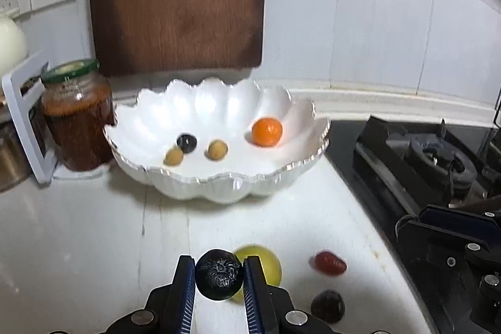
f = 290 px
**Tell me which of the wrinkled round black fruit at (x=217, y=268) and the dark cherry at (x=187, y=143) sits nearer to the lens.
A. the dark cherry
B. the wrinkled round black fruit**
B

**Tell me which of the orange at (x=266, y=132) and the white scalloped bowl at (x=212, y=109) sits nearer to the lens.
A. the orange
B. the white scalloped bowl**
A

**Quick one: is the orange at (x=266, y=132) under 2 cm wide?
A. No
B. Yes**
A

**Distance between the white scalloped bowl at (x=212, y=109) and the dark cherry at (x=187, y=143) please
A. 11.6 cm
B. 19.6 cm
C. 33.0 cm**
A

